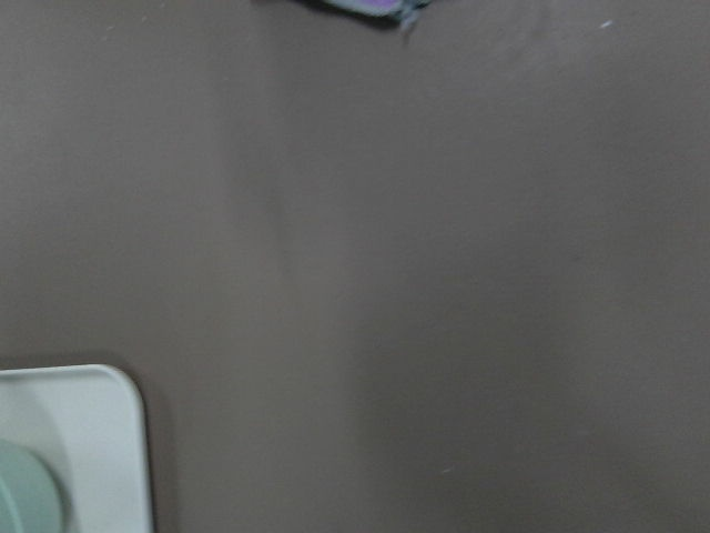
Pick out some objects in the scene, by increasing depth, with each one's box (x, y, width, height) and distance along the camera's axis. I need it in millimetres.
light green cup: [0, 440, 62, 93], 339 mm
white tray: [0, 365, 152, 168], 365 mm

